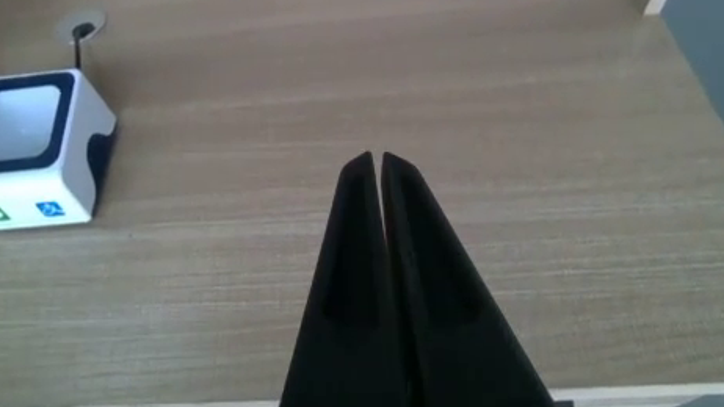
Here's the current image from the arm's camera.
Need depth of the spot at pixel <453, 212> from the camera. I need it in cm.
Answer:
The camera is 40 cm from the spot at pixel <453, 212>.
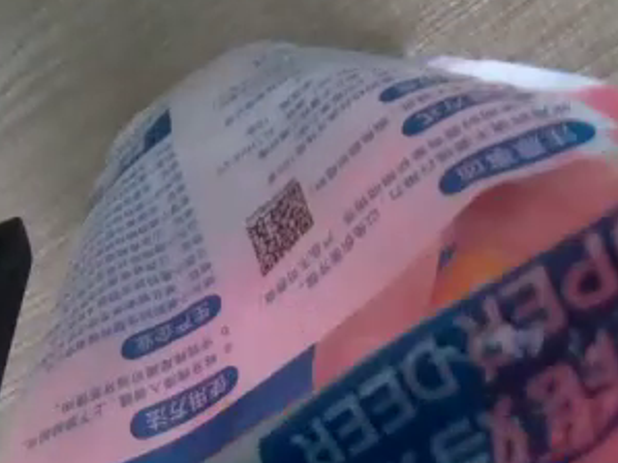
Need depth of the spot at pixel <162, 34> from the camera. I need it in cm.
Answer:
The camera is 19 cm from the spot at pixel <162, 34>.
